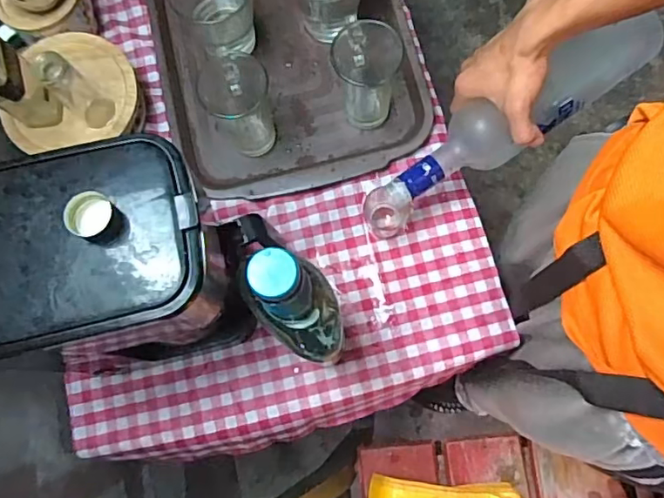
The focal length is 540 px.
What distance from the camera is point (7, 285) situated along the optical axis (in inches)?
14.04

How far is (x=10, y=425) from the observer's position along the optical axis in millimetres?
513

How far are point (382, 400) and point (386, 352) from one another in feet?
0.187

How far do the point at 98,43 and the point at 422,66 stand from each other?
37.5 centimetres

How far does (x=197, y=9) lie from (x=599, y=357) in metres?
0.570

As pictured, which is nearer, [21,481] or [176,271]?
[176,271]

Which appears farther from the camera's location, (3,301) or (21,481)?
(21,481)

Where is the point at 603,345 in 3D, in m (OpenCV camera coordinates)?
(0.198, 0.070, 0.398)

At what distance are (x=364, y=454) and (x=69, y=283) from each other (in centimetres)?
58.2

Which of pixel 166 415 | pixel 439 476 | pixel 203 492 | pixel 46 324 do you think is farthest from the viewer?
pixel 203 492

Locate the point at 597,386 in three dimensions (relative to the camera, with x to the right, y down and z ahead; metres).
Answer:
(0.194, 0.101, 0.398)

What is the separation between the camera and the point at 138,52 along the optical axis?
2.202 ft

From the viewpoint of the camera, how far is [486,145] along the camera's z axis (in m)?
0.541

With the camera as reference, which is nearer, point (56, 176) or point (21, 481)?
point (56, 176)

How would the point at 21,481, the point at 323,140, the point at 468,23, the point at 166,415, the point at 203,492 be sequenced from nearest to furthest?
the point at 21,481
the point at 166,415
the point at 323,140
the point at 203,492
the point at 468,23

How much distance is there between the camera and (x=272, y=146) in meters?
0.640

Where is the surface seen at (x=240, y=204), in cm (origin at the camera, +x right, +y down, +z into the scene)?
(-10.3, -5.1, 61.6)

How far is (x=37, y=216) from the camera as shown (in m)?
0.364

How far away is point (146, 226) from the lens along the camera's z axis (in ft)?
1.190

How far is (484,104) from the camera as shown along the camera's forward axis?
0.531 metres

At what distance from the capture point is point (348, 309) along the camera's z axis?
0.593 m

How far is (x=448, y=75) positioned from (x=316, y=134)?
0.808 meters

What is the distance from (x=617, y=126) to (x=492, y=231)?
847 millimetres
